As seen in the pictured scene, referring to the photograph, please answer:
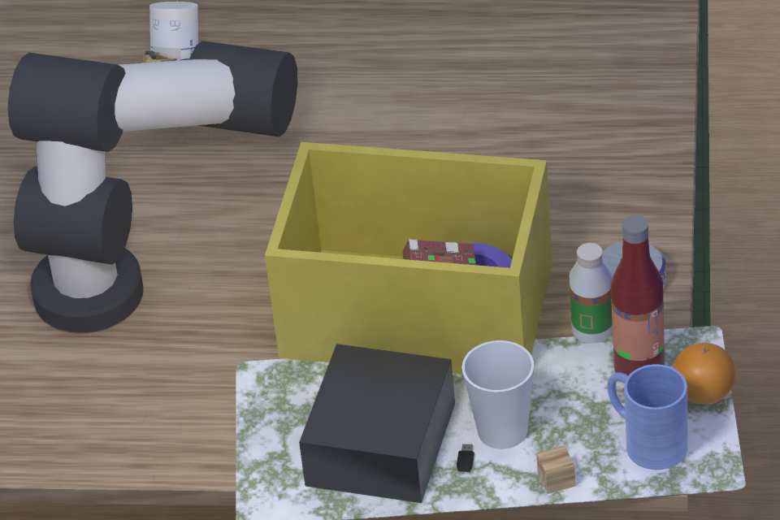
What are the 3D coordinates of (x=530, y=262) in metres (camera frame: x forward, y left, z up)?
(3.784, -0.165, -0.003)

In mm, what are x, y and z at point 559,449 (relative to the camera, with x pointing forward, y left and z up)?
(3687, -193, -216)

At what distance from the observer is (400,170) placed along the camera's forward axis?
388.2cm

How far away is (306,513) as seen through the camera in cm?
369.1

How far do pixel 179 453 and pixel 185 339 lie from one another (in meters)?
0.190

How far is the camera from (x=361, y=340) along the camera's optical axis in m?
3.827

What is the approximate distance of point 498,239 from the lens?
3.931 m

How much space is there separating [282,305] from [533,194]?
32.3 cm

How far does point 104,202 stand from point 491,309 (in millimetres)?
480

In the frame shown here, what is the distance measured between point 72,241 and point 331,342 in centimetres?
33.1

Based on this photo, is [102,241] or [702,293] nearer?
[102,241]

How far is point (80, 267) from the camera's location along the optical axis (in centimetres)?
389.2

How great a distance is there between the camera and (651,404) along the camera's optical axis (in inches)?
146.53

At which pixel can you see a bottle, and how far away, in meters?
[637, 302], 3.706 meters

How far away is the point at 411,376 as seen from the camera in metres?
3.731

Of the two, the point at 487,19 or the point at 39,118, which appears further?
the point at 487,19

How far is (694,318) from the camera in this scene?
4.818 meters

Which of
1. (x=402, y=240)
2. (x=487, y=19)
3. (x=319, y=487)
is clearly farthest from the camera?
(x=487, y=19)
